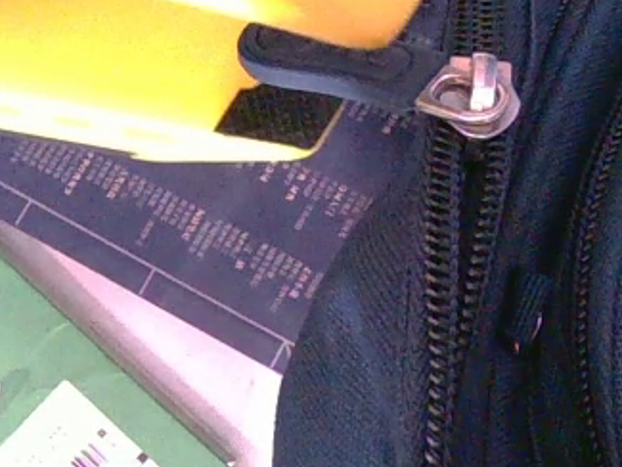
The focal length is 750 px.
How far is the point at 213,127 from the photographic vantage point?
0.117m

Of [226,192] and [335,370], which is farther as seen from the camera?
[226,192]

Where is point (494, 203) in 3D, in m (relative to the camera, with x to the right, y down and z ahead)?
(0.021, -0.003, 0.085)

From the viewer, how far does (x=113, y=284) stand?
257mm

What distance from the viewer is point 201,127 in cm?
11.7

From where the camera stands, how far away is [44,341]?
0.243 m

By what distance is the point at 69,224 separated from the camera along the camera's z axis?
0.860ft

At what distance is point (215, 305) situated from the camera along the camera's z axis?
24.8cm

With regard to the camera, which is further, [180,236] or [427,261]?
[180,236]

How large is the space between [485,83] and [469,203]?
0.56 inches

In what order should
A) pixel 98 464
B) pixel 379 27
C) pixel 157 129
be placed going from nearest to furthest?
1. pixel 379 27
2. pixel 157 129
3. pixel 98 464

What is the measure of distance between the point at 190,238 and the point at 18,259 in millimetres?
59

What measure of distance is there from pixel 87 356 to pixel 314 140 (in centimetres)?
14.9

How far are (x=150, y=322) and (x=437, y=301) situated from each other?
0.186 m

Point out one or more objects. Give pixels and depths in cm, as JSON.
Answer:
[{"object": "slider", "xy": [466, 88], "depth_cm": 8.9}]

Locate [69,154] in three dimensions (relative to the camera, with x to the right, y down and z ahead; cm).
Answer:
(-8.0, -2.7, 26.6)

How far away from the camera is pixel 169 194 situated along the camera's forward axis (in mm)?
258

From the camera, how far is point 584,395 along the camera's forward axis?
10.3cm
